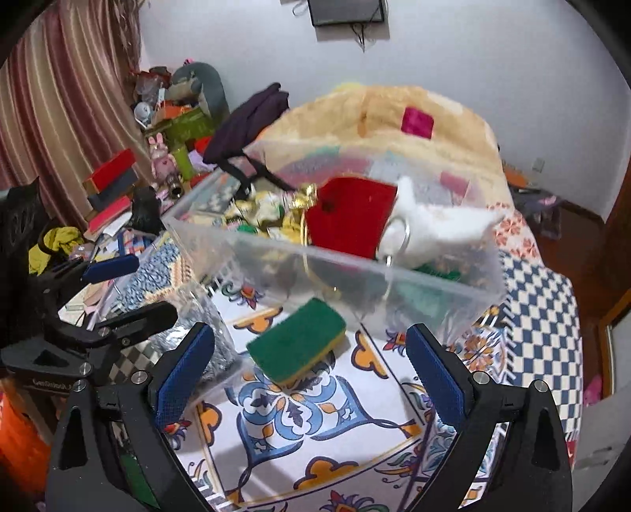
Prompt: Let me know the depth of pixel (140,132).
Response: Depth: 129.5 centimetres.

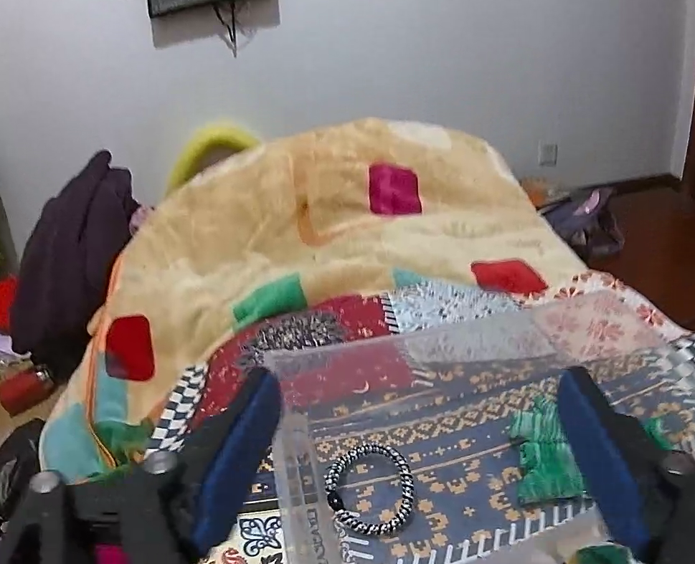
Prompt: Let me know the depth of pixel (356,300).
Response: Depth: 47.7 centimetres.

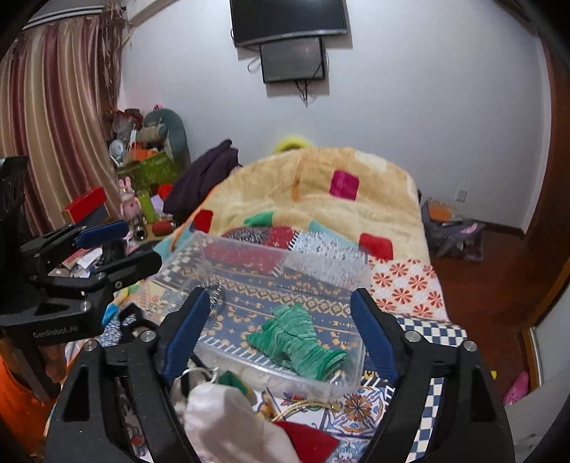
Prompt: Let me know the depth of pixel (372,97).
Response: Depth: 107.3 centimetres.

